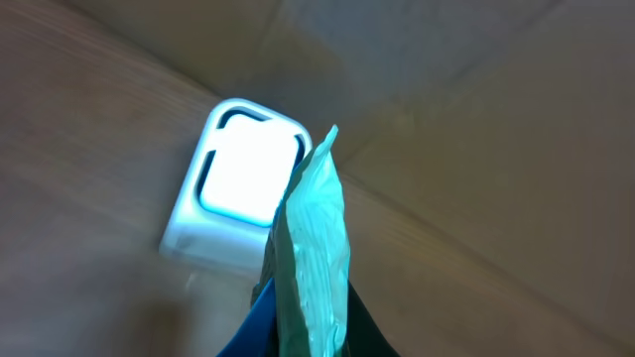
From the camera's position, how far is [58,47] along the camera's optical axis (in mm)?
280

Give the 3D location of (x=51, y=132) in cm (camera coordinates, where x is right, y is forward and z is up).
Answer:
(-21.0, 25.4, 3.6)

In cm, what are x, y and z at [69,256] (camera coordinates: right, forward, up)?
(-17.8, 23.1, -5.8)

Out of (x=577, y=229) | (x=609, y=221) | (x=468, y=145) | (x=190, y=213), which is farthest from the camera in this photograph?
(x=577, y=229)

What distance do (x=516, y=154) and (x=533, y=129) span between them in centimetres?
3.2

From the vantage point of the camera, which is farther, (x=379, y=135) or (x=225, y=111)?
(x=379, y=135)

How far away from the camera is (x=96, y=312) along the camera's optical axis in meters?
0.227

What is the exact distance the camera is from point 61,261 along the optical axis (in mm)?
228

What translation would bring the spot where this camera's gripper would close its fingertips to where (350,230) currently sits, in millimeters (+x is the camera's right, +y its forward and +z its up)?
(40, 261, -24)

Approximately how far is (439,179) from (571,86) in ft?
0.481

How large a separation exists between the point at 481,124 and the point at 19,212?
1.202 ft

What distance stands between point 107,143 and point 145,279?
118 millimetres

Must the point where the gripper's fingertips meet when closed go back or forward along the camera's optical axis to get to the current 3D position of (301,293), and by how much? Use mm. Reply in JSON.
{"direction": "back", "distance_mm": 24}

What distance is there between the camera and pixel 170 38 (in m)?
0.308

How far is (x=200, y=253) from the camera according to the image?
0.853ft

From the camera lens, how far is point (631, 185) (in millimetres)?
285

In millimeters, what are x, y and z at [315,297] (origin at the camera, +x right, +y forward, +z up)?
(0, 71, -27)

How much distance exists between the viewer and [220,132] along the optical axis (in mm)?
238

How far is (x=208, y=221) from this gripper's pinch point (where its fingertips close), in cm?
15.2

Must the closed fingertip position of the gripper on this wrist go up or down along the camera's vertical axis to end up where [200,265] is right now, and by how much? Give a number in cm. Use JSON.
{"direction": "down", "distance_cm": 4.0}

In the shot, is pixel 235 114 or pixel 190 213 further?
pixel 235 114

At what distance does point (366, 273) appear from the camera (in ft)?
1.135

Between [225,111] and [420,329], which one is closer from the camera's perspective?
[225,111]

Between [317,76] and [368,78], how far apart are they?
1.86 inches

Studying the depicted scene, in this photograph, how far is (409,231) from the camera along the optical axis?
0.396m

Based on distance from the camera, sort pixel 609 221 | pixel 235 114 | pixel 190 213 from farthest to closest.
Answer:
pixel 609 221, pixel 235 114, pixel 190 213

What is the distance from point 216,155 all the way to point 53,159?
0.434ft
